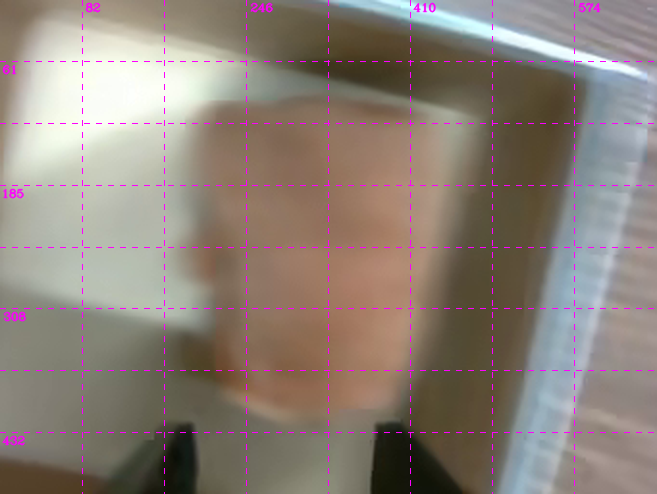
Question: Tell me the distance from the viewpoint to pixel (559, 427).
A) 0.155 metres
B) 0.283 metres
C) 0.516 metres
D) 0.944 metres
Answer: B

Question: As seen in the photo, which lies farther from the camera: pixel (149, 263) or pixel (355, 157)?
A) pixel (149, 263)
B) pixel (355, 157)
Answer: A

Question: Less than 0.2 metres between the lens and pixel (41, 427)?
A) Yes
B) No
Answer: B

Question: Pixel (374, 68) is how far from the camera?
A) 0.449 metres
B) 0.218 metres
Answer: B

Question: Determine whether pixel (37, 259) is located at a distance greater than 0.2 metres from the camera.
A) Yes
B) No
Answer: A

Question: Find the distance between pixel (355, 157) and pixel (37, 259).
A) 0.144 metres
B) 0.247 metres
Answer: A

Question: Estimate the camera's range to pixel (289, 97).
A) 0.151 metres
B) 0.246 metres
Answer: B

